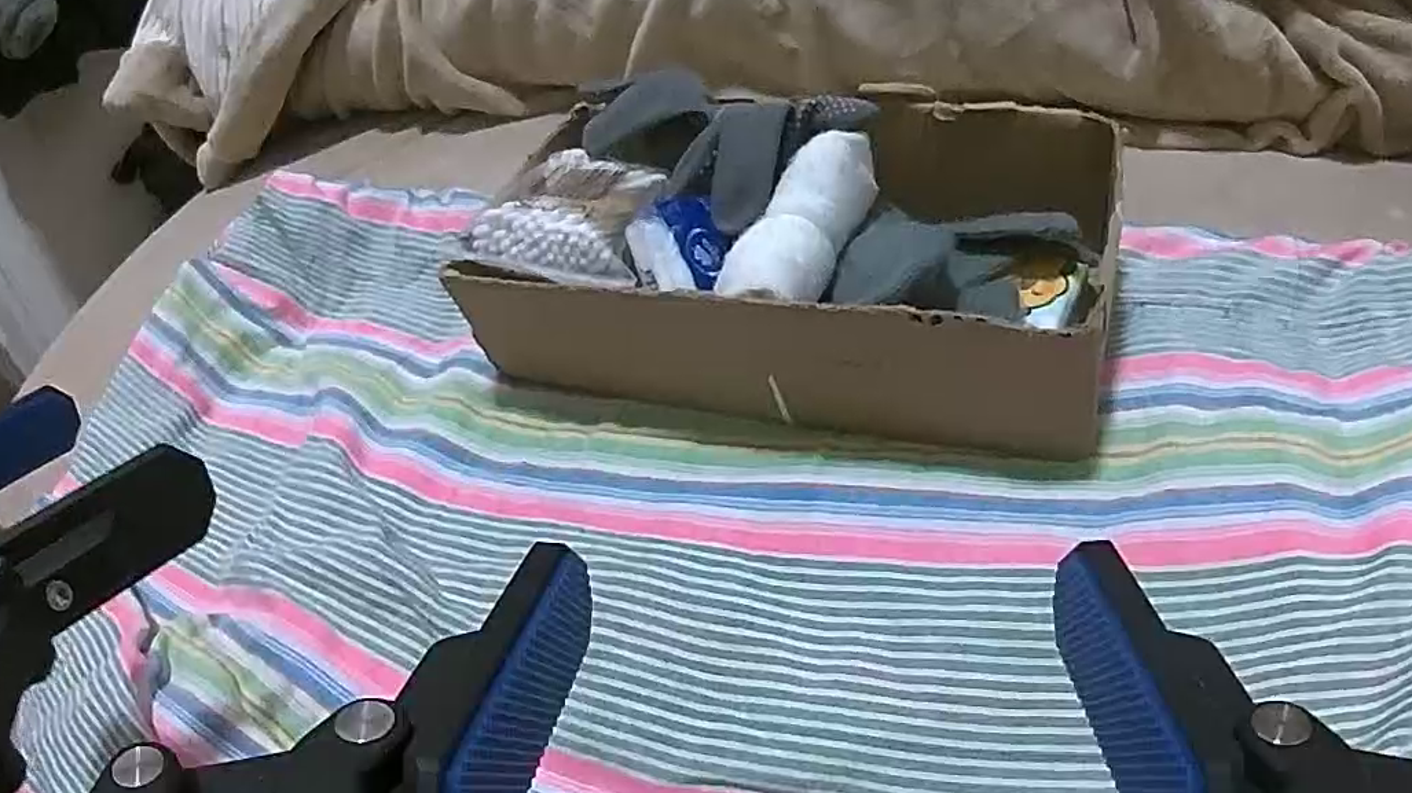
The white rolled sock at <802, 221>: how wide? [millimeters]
About 30 millimeters, judging by the image.

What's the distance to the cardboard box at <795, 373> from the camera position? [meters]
Estimated at 0.288 meters.

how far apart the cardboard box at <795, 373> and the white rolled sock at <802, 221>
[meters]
That's roughly 0.052 meters.

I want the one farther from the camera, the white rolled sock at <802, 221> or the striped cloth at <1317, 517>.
It would be the white rolled sock.

